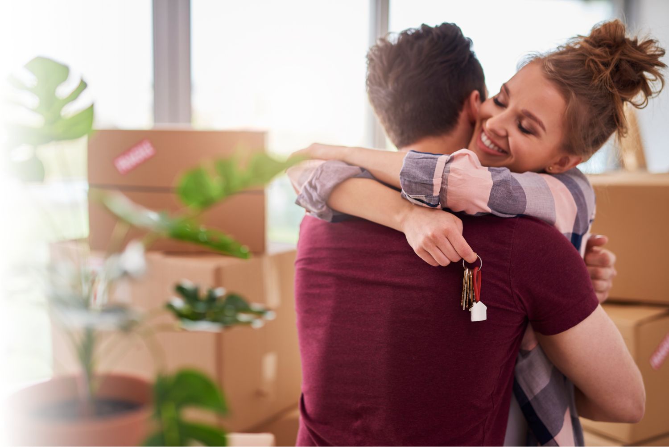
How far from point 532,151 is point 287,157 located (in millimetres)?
695

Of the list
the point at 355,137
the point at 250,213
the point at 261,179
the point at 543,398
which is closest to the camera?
the point at 261,179

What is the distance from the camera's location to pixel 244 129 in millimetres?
1479

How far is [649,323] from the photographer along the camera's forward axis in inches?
57.9

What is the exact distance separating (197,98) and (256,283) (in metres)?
0.91

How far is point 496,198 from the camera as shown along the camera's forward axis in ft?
2.51

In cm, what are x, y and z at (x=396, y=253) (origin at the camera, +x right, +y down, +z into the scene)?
(9, 5, 84)

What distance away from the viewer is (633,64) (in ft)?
3.07

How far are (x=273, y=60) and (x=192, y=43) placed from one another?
40 centimetres

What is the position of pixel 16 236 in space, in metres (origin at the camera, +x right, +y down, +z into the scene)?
(-0.99, 0.04, 1.72)

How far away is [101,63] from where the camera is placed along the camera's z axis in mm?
1912

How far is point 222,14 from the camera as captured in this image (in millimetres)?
2102

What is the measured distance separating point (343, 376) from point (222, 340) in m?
0.60

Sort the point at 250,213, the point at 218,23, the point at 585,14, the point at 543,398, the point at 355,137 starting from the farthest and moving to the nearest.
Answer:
the point at 585,14
the point at 355,137
the point at 218,23
the point at 250,213
the point at 543,398

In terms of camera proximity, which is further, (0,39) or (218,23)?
(218,23)

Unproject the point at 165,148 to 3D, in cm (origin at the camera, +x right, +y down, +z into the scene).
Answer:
(-45, -20, 149)

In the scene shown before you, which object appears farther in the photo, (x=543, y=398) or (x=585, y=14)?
(x=585, y=14)

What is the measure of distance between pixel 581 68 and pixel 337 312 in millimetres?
572

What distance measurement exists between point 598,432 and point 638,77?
3.27ft

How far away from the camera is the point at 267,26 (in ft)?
7.50

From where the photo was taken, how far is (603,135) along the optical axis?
98 centimetres

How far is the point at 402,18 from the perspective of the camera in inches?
105

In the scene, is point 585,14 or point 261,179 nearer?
point 261,179
